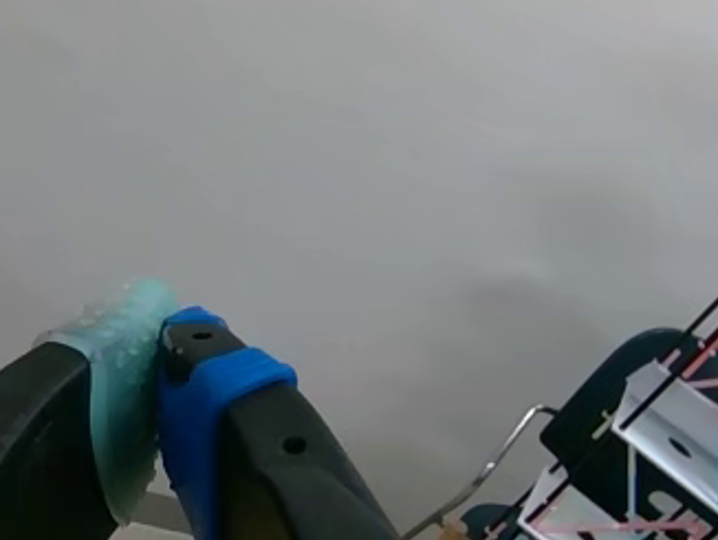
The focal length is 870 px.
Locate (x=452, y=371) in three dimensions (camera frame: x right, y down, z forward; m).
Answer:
(0.142, 0.159, 1.368)

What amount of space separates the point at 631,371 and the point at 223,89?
594mm

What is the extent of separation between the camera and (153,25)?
3.199 ft

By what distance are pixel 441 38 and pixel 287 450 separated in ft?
3.292

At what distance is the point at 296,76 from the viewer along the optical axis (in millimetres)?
1044

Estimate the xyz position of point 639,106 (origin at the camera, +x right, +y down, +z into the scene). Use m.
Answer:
(0.343, -0.200, 1.136)

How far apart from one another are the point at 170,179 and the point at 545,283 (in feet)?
1.821

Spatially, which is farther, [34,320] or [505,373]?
[505,373]

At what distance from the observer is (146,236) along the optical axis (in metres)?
1.151

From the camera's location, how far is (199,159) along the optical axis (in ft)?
3.586

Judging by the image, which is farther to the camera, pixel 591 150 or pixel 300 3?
pixel 591 150

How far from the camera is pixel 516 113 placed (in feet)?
3.679

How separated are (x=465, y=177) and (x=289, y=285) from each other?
0.287 m

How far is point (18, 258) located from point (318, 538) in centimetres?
115.5

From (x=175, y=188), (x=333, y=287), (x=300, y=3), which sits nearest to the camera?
(x=300, y=3)

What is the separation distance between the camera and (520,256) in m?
1.257

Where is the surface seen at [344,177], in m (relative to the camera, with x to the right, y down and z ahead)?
(-0.022, -0.120, 1.144)

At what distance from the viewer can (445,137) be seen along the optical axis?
1130 mm

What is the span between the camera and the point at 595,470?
1.095 m

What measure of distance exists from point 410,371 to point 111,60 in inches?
26.04

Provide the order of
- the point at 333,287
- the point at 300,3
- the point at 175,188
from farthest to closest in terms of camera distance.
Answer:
the point at 333,287 → the point at 175,188 → the point at 300,3

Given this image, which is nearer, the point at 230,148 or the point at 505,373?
the point at 230,148

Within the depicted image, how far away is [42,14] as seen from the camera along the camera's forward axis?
941mm
